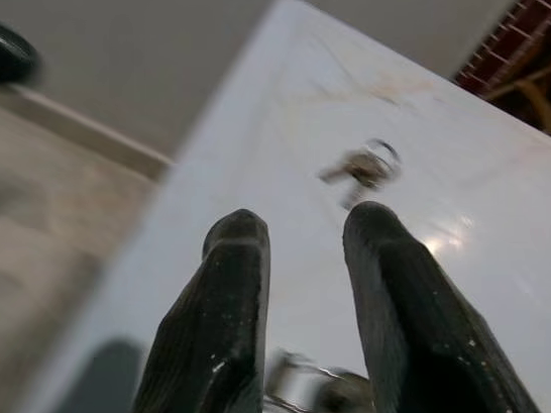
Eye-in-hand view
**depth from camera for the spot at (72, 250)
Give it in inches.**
Somewhere near 35.7 inches.

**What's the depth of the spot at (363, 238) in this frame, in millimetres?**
About 88 millimetres.

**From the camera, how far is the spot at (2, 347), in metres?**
Maybe 0.815 metres.

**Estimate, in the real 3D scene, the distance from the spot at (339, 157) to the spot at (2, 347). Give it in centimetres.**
Straight line: 85.6 centimetres.

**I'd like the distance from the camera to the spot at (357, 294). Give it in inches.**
Its depth is about 3.7 inches.

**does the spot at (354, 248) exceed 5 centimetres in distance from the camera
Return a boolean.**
true

